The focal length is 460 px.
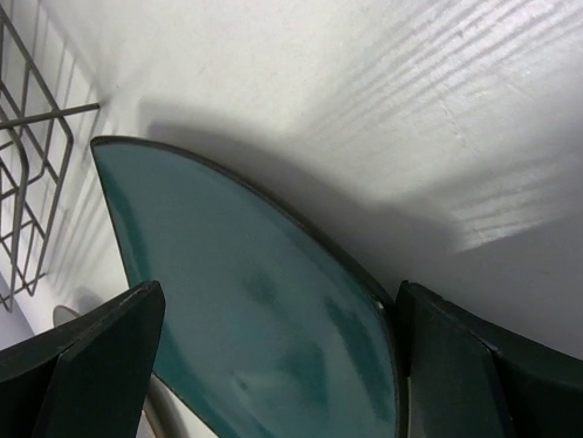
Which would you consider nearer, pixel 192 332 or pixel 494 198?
pixel 494 198

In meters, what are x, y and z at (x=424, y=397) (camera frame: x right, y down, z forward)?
(0.034, 0.046, 0.119)

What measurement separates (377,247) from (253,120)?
6.4 centimetres

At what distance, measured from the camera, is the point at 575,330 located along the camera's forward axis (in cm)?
11.6

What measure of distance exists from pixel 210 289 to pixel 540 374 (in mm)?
152

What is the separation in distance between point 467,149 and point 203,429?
1.017 ft

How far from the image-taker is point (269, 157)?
0.171 meters

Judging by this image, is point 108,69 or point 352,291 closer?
point 352,291

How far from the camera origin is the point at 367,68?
128 mm

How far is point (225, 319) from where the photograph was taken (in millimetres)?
205

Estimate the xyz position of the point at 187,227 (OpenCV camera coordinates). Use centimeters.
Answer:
(-4.3, 0.4, 19.2)

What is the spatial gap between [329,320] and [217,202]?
59 mm

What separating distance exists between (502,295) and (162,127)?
0.162 meters

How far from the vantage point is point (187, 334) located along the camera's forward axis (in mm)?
236

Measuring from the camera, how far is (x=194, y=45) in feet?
0.576

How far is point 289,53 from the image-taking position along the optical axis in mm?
145

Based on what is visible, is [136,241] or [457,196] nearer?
[457,196]

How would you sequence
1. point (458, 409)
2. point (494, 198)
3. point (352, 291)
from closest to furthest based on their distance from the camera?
point (458, 409), point (494, 198), point (352, 291)

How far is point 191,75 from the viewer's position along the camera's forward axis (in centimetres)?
18.5

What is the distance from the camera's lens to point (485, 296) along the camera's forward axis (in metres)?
0.130

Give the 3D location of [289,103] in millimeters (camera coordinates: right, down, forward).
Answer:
(-1, -38, 154)

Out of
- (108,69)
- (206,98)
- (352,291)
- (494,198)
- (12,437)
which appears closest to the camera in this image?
(12,437)

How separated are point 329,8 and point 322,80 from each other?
2.0cm
